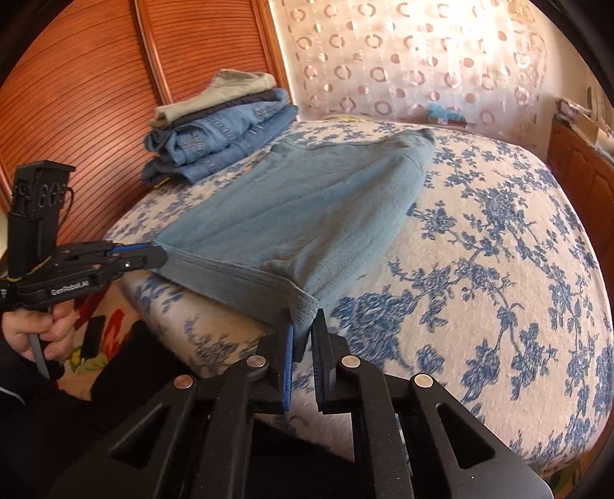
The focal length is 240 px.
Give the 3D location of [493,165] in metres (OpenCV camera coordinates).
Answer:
(0.273, -0.125, 0.233)

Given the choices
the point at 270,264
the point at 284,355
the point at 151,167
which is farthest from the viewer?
the point at 151,167

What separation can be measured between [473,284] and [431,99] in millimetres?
2070

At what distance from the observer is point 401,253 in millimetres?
166

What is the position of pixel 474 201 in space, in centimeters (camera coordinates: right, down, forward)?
(17.7, -5.4, 18.9)

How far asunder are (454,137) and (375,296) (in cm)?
35.6

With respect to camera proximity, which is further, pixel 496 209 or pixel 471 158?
pixel 471 158

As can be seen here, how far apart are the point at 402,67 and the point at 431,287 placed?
2099 mm

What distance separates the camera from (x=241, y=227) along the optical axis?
0.213m

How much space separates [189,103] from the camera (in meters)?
0.279

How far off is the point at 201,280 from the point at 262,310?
62 mm

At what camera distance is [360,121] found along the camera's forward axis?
0.421 m

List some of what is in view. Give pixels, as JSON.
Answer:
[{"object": "slatted wooden wardrobe door", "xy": [77, 96]}]

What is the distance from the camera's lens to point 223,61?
79.1cm

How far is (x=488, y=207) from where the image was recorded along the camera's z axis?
180 millimetres

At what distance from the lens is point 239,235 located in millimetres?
206

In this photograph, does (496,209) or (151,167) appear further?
(151,167)

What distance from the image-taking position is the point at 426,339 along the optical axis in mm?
117
